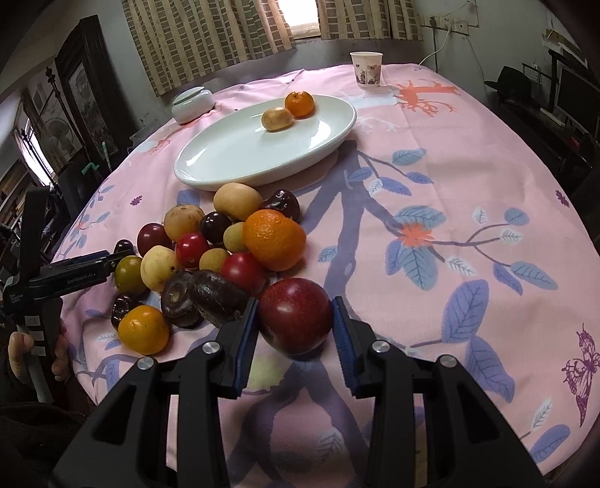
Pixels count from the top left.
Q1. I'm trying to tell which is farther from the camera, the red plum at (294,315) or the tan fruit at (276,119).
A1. tan fruit

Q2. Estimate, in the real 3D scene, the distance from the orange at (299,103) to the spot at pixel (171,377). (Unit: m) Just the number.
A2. 0.363

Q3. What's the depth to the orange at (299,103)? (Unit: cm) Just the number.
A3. 30.7

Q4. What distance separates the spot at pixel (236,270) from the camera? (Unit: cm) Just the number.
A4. 14.6

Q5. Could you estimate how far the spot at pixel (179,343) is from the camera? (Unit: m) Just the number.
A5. 0.143

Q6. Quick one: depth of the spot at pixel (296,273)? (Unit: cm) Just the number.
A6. 16.3

